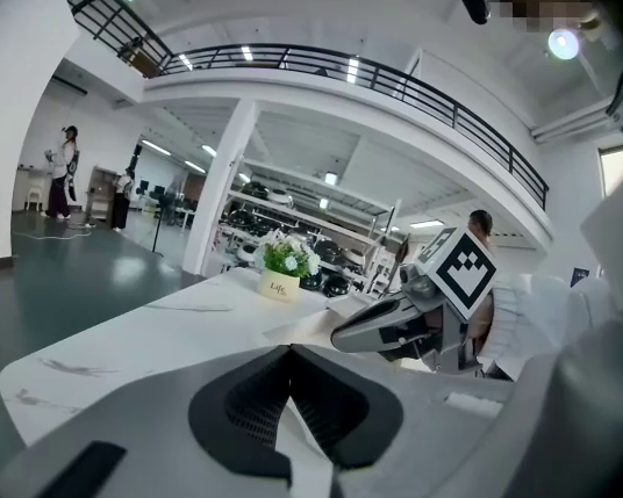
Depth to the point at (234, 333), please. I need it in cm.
26.7 cm
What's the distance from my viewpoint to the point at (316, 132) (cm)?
258.4 cm
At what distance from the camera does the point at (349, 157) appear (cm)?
300.2 cm
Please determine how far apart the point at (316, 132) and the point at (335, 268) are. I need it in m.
2.208 m
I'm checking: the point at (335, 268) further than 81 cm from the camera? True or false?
true
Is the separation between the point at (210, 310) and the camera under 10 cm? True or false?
false
